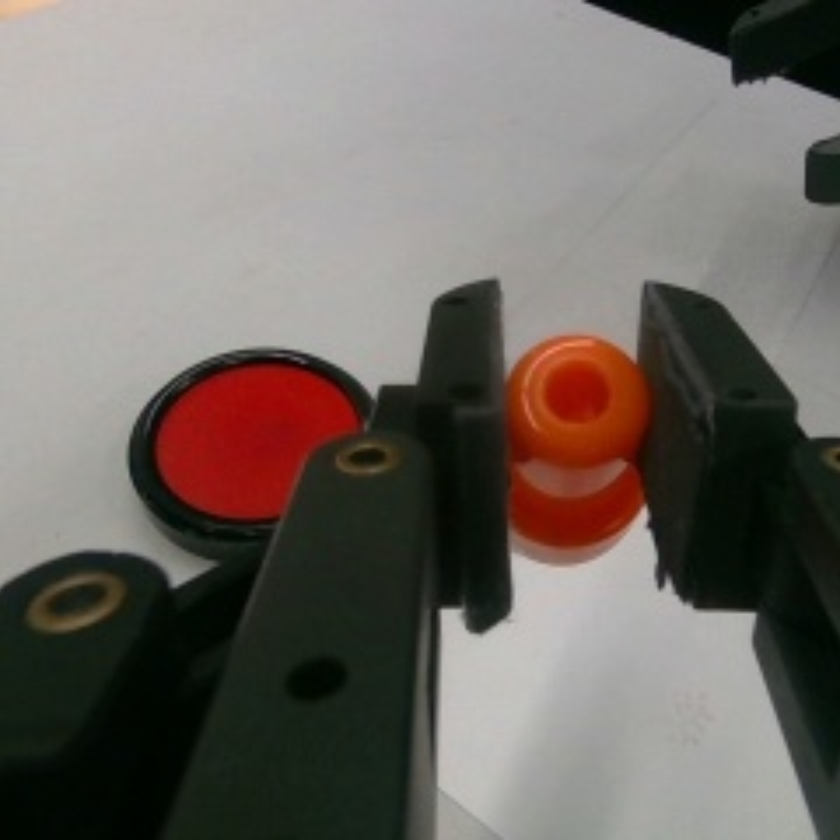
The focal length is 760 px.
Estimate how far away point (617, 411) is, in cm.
10.3
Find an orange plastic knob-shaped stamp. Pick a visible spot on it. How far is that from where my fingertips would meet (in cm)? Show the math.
Where the fingertips would meet: pixel (551, 387), depth: about 10.8 cm
Orange plastic knob-shaped stamp: pixel (575, 386), depth: about 10.6 cm
Ahead = object depth - fingertip depth = 10.6 - 10.8 = -0.2 cm
Right of the fingertips: about 0.3 cm
Down from the fingertips: about 0.0 cm
Straight-line distance = sqrt(ahead^2 + right^2 + down^2) = sqrt((-0.2)^2 + 0.3^2 + 0.0^2) = 0.4 cm
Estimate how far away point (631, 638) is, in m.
0.205
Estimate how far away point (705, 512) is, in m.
0.086
